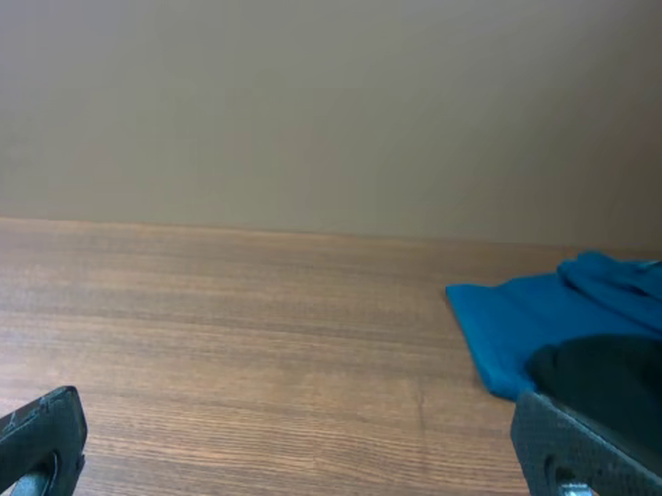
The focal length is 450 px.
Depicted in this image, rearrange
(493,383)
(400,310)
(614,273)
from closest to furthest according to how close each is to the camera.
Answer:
(493,383) → (400,310) → (614,273)

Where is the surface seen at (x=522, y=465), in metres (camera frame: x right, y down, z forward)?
(0.040, 0.046, 0.096)

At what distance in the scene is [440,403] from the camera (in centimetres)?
35.3

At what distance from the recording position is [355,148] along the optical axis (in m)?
0.569

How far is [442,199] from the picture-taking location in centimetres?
59.9

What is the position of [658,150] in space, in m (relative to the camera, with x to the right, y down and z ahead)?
(0.401, -0.119, 0.563)

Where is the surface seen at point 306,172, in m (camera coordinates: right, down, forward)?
(-0.032, -0.099, 0.587)

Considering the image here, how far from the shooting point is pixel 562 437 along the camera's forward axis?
81mm

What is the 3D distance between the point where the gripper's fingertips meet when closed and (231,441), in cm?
24.4

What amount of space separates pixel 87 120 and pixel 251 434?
463 millimetres

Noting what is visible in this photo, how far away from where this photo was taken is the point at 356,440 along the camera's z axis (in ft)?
1.036

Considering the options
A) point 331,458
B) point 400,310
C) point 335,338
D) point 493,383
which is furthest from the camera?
point 400,310

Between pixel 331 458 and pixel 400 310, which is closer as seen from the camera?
pixel 331 458

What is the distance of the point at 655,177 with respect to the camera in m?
0.579

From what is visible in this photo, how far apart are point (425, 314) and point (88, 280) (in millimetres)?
369

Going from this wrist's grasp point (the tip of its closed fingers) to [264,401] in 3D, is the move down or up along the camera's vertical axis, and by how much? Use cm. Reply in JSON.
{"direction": "down", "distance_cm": 8.4}

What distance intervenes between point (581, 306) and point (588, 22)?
0.308 metres

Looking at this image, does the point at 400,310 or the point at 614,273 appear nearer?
the point at 400,310

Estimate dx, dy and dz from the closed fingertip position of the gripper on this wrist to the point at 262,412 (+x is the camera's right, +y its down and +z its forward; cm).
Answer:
(-4.6, 8.9, 23.7)

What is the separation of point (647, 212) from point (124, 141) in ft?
2.269

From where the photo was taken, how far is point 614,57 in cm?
51.3

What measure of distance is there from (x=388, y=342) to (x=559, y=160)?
1.120 feet

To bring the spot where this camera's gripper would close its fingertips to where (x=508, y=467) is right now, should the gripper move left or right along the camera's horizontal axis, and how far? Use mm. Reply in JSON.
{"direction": "right", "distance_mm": 123}

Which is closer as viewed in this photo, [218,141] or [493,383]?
[493,383]

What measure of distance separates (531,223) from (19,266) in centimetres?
64.8

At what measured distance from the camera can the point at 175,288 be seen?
481 mm

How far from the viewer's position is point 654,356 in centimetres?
39.2
